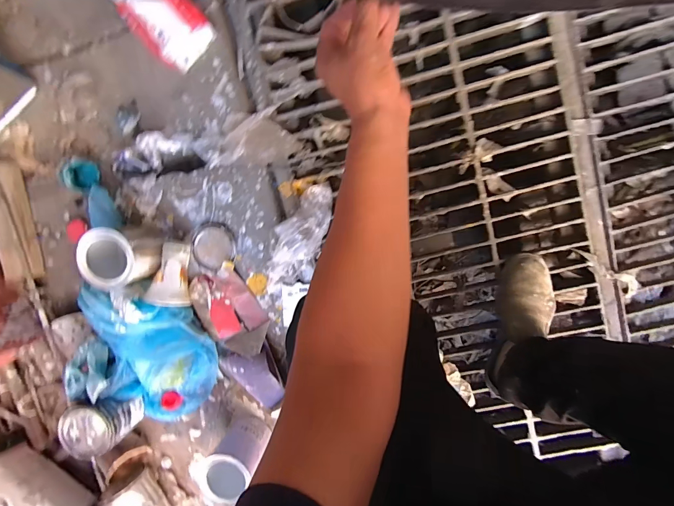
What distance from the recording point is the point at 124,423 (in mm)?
706

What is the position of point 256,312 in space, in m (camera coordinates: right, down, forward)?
(-0.173, 0.128, 0.752)

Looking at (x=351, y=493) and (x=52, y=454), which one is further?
(x=52, y=454)

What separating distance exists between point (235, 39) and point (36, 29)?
16.75 inches

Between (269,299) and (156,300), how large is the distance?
0.718 feet

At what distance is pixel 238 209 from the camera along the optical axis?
2.384ft

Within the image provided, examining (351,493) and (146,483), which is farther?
(146,483)

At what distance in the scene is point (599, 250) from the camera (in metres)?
0.66

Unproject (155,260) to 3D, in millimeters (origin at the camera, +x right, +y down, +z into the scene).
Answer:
(-363, 15, 700)

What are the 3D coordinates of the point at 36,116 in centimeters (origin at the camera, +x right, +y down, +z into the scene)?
(-63.7, -28.9, 74.5)

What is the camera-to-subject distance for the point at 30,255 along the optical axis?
747 mm

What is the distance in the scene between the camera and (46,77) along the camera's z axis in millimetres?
736

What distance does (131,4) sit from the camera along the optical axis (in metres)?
0.62

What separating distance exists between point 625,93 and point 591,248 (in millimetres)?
543

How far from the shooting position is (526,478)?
0.36m

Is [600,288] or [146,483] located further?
[146,483]

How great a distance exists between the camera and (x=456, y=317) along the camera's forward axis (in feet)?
3.48

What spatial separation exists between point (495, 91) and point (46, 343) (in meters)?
1.07

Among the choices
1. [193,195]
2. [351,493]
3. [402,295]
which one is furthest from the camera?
[193,195]

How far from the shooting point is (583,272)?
2.242ft

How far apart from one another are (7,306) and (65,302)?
0.11 metres

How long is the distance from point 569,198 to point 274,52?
63.3 cm

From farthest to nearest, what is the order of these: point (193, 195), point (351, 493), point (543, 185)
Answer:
point (193, 195) > point (543, 185) > point (351, 493)
